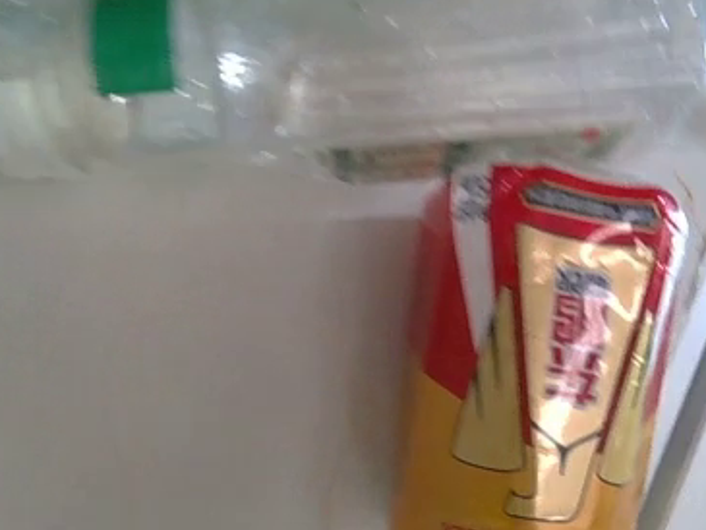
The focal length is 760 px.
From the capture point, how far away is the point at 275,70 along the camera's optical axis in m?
0.158

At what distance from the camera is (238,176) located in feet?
0.693

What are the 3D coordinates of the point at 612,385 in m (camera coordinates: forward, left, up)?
(0.159, -0.055, -0.026)

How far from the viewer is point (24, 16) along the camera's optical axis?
157 mm

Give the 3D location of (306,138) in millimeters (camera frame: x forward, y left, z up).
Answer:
(158, 9, 26)

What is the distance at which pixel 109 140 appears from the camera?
0.170 meters

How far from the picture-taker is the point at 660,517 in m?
0.215

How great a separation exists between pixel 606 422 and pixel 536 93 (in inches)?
2.77

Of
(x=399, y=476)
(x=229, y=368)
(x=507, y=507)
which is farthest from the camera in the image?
(x=229, y=368)

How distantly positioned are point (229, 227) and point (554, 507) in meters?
0.111

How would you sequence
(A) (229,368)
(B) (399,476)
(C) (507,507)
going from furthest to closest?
(A) (229,368)
(B) (399,476)
(C) (507,507)

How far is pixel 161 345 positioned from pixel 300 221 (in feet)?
0.165

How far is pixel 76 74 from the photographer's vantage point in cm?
16.9

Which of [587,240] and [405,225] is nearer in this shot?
[587,240]

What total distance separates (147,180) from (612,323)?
0.409ft

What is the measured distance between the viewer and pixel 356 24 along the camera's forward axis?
0.157 metres

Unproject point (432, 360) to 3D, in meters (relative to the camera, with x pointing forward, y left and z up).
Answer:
(0.170, -0.018, -0.022)

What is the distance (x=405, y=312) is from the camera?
213 millimetres

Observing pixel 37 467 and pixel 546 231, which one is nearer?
pixel 546 231

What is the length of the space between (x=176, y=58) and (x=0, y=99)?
0.042 m

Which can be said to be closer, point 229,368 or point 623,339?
point 623,339

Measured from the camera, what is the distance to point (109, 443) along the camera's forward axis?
19.6 centimetres

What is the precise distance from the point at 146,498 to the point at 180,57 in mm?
110
